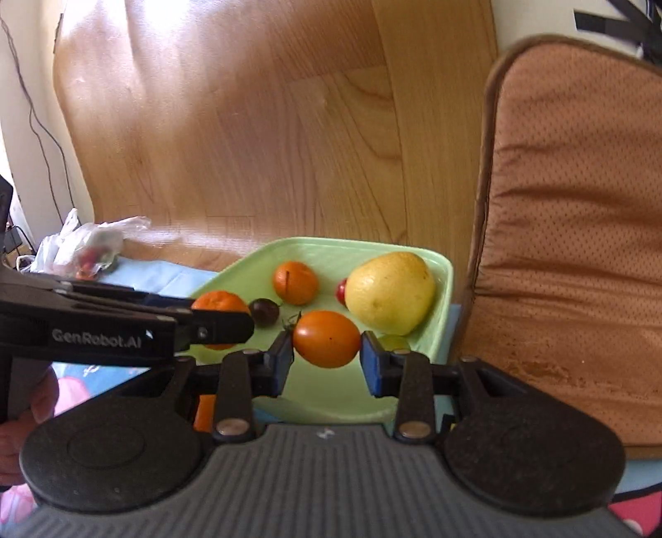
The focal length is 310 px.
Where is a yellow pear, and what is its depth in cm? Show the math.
Pixel: (389, 294)
Edges: (361, 322), (423, 260)
Apparent span = √((423 - 361)² + (322 - 260)²) = 88 px
Real span ≈ 6.1 cm
Distance from the camera = focal length × real span / apparent span = 310 × 6.1 / 88 = 21.5 cm
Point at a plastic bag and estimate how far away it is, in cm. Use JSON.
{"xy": [81, 251], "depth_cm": 37.4}
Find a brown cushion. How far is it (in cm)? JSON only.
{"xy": [564, 303], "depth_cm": 19.7}
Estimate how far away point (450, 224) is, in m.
0.259
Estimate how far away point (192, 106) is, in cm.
29.1
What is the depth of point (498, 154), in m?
0.199
